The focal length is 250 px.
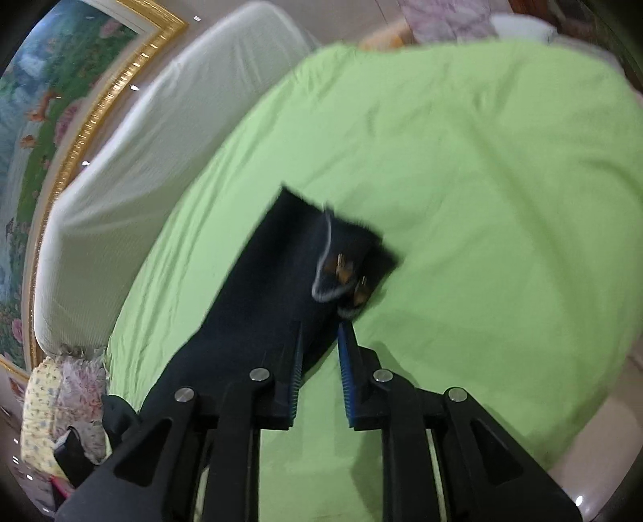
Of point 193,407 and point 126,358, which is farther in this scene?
point 126,358

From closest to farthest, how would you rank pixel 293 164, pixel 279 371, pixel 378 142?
pixel 279 371
pixel 378 142
pixel 293 164

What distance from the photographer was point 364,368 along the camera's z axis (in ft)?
0.280

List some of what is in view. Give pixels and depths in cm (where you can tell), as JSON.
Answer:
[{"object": "white ribbed headboard", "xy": [133, 169], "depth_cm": 45.2}, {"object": "pants", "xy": [261, 297]}, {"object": "pale drawstring", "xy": [324, 277]}, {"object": "gold-framed painting", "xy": [48, 105]}]

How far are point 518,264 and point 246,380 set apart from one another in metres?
0.169

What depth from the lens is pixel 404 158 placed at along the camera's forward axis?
21.6 centimetres

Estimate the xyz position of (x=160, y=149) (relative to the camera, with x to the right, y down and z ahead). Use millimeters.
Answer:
(-410, -302, 489)

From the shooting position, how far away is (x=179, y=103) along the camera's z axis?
47.3 cm

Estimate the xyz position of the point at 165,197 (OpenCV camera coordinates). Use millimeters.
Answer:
(-402, -180, 541)

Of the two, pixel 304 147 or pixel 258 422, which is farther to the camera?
pixel 304 147

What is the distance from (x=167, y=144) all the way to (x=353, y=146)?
0.524 m

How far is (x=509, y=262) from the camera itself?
0.130m

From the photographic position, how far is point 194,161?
0.567 m

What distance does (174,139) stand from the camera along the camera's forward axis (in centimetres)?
51.0

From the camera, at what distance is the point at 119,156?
16.13 inches

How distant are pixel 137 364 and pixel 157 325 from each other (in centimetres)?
12.8

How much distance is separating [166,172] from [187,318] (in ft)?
1.330

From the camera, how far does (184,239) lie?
46.7 centimetres
